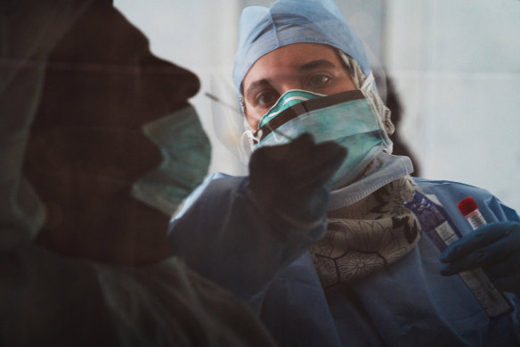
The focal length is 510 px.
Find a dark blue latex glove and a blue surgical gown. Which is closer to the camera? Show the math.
Dark blue latex glove: pixel (295, 178), depth ≈ 51.3 cm
Blue surgical gown: pixel (351, 308), depth ≈ 69.9 cm
Comparison: 51.3 < 69.9
Answer: dark blue latex glove
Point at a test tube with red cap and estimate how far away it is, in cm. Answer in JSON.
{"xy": [471, 212], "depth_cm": 69.7}
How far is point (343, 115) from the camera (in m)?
0.718
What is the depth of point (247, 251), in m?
0.525
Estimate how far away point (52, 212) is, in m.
0.442
